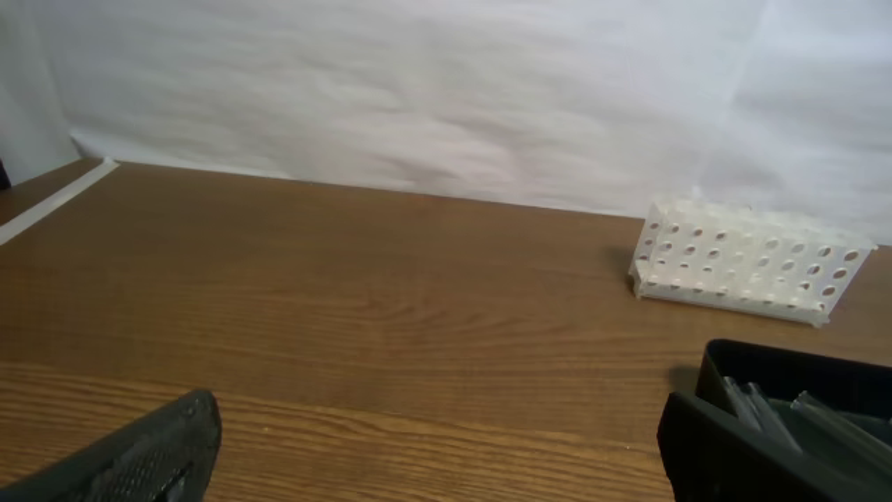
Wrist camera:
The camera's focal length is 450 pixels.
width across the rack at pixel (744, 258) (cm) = 10.1
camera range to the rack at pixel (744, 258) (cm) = 43.7
